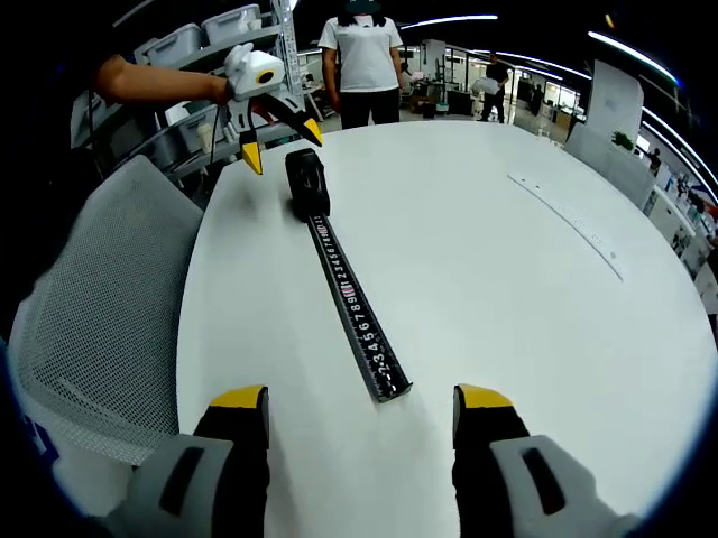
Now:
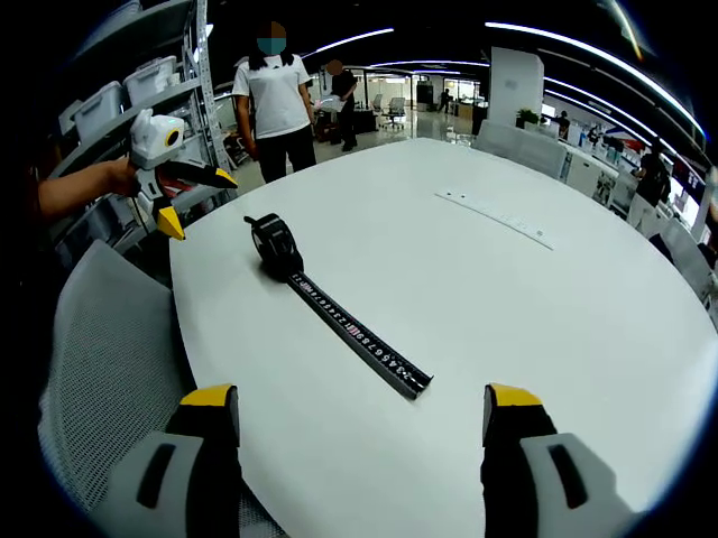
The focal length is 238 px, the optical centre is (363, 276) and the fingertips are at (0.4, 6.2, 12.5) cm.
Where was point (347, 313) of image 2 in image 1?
[350, 269]
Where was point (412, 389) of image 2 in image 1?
[380, 390]
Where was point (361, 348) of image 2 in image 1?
[346, 314]
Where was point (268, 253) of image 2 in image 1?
[296, 188]
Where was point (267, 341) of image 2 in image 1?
[260, 277]
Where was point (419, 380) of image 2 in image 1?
[395, 381]
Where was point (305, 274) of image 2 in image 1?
[329, 218]
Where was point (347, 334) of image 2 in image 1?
[338, 293]
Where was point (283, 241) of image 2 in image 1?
[308, 175]
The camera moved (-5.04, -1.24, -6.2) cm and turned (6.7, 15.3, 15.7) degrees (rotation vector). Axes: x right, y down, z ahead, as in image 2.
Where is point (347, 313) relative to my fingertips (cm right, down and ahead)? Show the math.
Match in image 1: (350, 269)
Lens distortion: small
With the camera's turn undone = (350, 269) rotated by (-6.7, -15.3, -15.7) degrees = (287, 310)
Shift in x = 287 − 347 = -60 px
Pixels from centre = 287 − 363 = -76 px
Depth = (focal length × move right − pixels from centre × move ahead) / shift = (238 × (-5.04) − (-76) × (-6.2)) / (-60) = (-1199.52 − 471.2) / (-60) = -1670.72 / (-60) = 27.8 cm
Right of the camera = (x − centre x) × depth / focal length = (347 − 363) × 27.8 / 238 = -1.9 cm
Down from the camera = (y − centre y) × depth / focal length = (313 − 276) × 27.8 / 238 = 4.3 cm
From the fingertips = (right, down, depth) − fingertips = (-1.9, 4.3, 27.8) − (0.4, 6.2, 12.5) = (-2.3, -1.9, 15.3) cm
Between the fingers? no
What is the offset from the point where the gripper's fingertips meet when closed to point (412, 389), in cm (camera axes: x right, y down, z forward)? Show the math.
Match in image 1: (380, 390)
Lens distortion: small
With the camera's turn undone = (380, 390) rotated by (-6.7, -15.3, -15.7) degrees = (352, 425)
Shift in x = 352 − 412 = -60 px
Pixels from centre = 352 − 363 = -11 px
Depth = (focal length × move right − pixels from centre × move ahead) / shift = (238 × (-5.04) − (-11) × (-6.2)) / (-60) = (-1199.52 − 68.2) / (-60) = -1267.72 / (-60) = 21.1 cm
Right of the camera ≈ 4.8 cm
Down from the camera ≈ 11.0 cm
From the fingertips = (right, down, depth) − fingertips = (4.8, 11.0, 21.1) − (0.4, 6.2, 12.5) = (4.4, 4.8, 8.6) cm
Between the fingers? no
